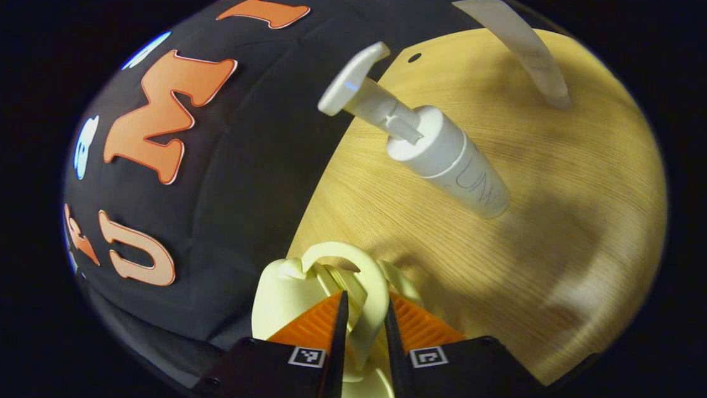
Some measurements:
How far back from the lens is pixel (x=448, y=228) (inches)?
Roughly 9.6 in from the viewpoint.
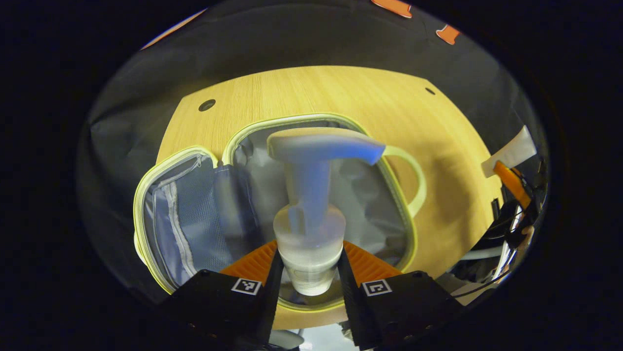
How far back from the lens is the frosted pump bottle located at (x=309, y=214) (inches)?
Roughly 3.4 in from the viewpoint.
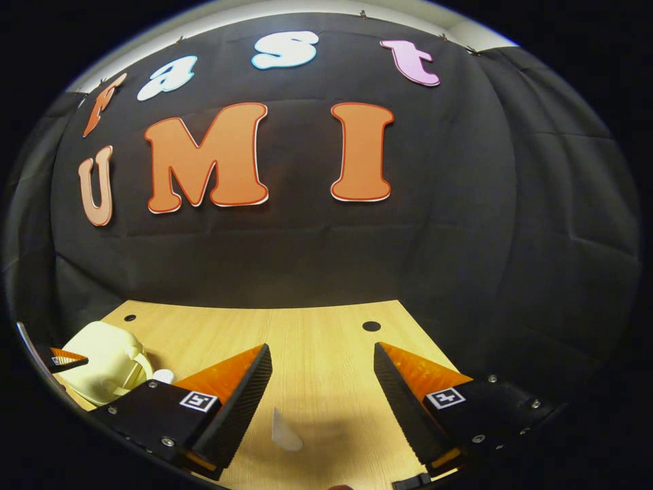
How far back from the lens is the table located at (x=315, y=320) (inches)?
Roughly 23.0 in from the viewpoint.
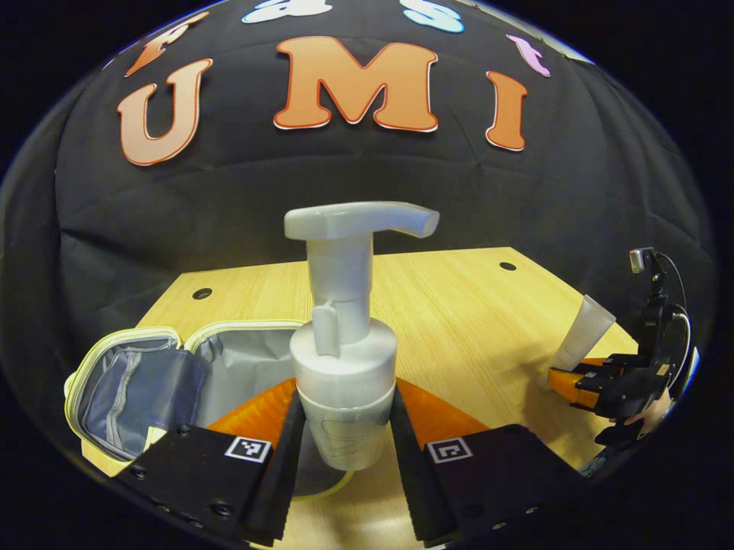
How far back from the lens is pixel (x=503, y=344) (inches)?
Roughly 15.8 in from the viewpoint.
